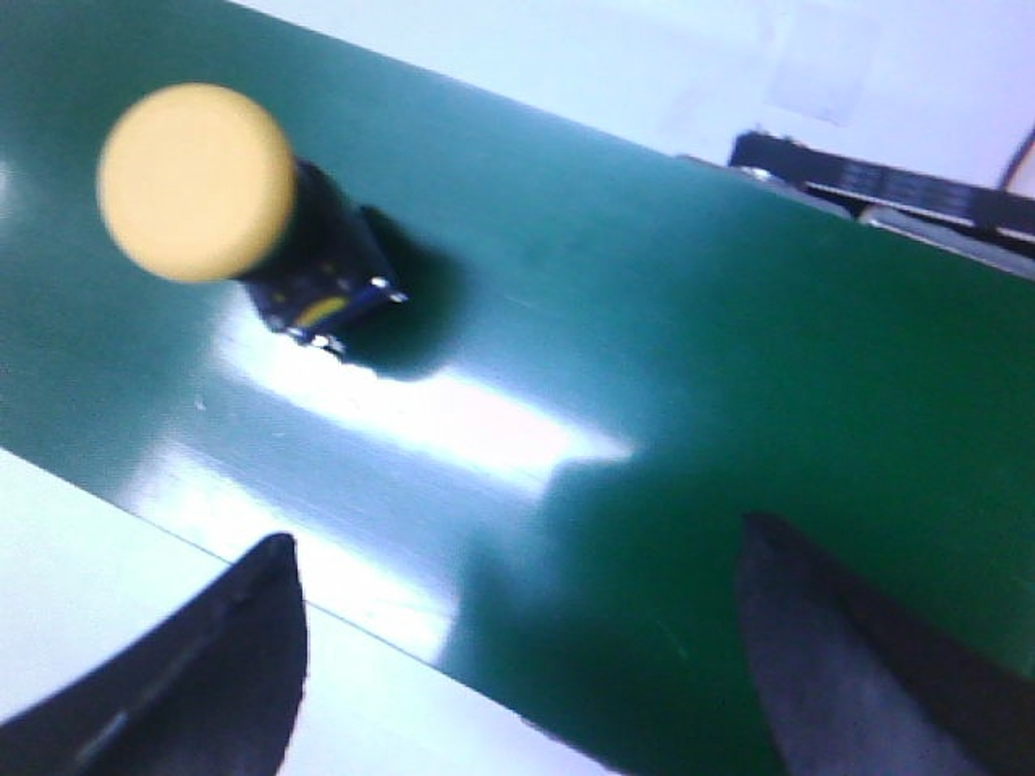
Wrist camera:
width of the yellow button?
3.5 centimetres
